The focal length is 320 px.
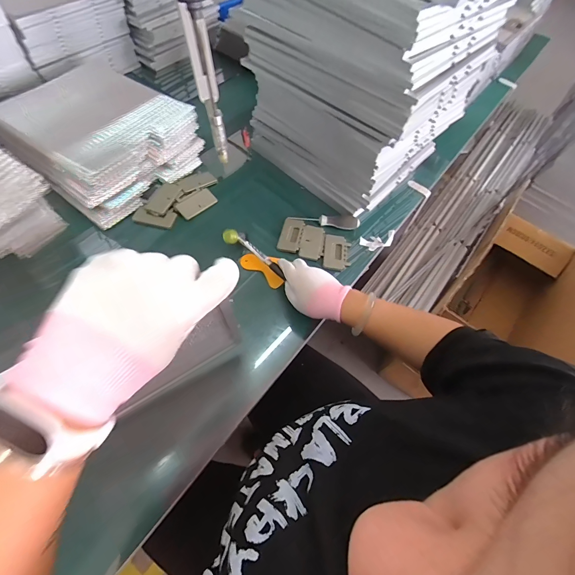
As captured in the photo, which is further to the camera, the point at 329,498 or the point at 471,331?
the point at 471,331

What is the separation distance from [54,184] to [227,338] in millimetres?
514

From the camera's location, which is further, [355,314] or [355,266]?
[355,266]

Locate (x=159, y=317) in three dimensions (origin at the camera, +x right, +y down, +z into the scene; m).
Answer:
(-0.087, 0.020, 0.214)

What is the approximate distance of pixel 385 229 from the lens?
0.915 meters

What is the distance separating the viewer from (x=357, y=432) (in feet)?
1.003

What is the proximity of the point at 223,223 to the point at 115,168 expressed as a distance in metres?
0.421

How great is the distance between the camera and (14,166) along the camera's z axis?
0.465 meters

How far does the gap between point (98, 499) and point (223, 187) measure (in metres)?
0.794

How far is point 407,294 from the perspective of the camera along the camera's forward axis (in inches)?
32.30

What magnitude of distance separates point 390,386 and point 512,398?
1.104 metres

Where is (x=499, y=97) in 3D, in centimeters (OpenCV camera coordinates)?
(74.6, -66.8, 111.0)

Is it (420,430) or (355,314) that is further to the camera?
(355,314)

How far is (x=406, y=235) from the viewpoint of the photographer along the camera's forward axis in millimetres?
908

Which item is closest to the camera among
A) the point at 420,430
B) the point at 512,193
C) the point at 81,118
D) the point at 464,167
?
the point at 420,430

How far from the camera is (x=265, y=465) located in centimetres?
33.2

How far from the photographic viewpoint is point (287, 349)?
58.2 cm

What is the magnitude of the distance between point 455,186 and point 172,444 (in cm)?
110.3

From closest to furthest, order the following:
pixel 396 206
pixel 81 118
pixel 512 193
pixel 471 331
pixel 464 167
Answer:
1. pixel 471 331
2. pixel 81 118
3. pixel 396 206
4. pixel 512 193
5. pixel 464 167

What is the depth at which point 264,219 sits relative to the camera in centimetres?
95.4

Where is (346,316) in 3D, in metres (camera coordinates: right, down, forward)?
(0.096, 0.048, 0.515)

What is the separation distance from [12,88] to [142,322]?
925 mm

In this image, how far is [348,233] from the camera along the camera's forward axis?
0.728 metres
